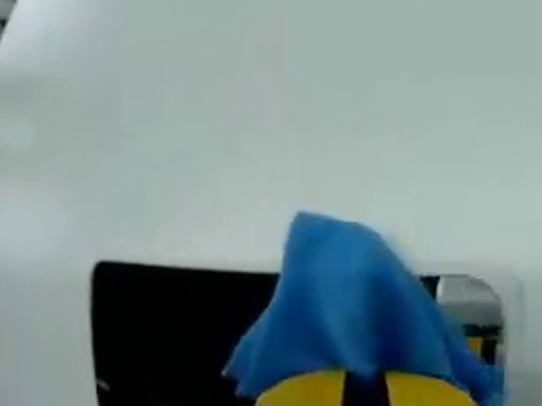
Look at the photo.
Prompt: From where this photo was taken, how far away is pixel x=226, y=120? Report lengths in meters. No need to be exact.
Response: 0.19 m

Prompt: Based on this photo, what's the distance between pixel x=338, y=136 and pixel x=50, y=161? Report lengths in meters. No need to be exact.
Response: 0.28 m

Prompt: How far is pixel x=258, y=42 from where the picture was taken? Report lengths in meters. No need to be exact.
Response: 0.19 m

Prompt: I'm trying to tell which is farther from the camera, pixel x=70, y=81 or pixel x=492, y=380.
Response: pixel x=70, y=81

Prompt: Find the distance between pixel x=492, y=380 and pixel x=226, y=120. Report lengths in meters. No need to be exact.
Response: 0.17 m

Prompt: how far away is pixel x=256, y=215 from the camera in this shot
Report lengths in meters. No need to be exact.
Response: 0.17 m

Prompt: What is the direct line distance between pixel x=70, y=81 and pixel x=258, y=42? Report lengths in meters. No need to be exact.
Response: 0.23 m

